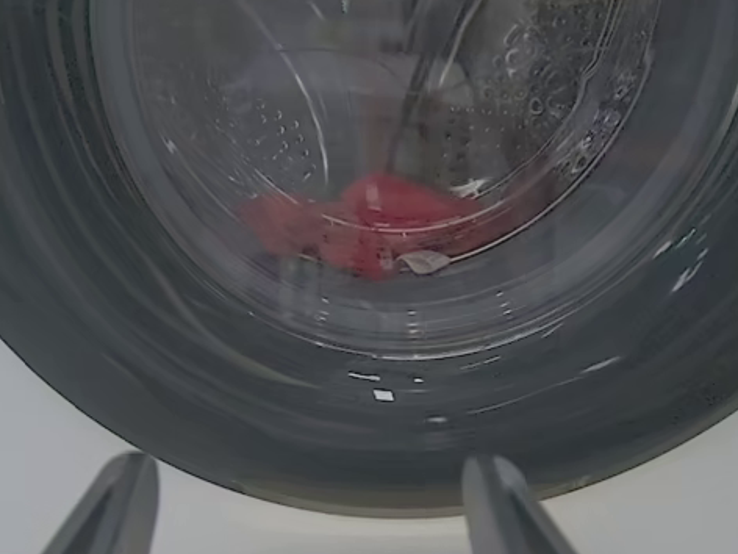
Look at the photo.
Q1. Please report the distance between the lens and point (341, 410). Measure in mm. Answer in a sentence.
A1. The distance from the camera to point (341, 410) is 405 mm.

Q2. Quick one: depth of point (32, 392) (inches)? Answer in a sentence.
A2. The range from the camera to point (32, 392) is 15.9 in.

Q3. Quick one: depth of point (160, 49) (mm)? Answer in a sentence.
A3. From where the picture was taken, point (160, 49) is about 372 mm away.

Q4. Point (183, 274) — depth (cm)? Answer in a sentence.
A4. The range from the camera to point (183, 274) is 39.6 cm.

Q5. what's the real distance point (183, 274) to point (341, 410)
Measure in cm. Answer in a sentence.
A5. Taking depth into account, point (183, 274) and point (341, 410) are 10.9 cm apart.

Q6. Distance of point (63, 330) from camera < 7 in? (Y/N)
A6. N

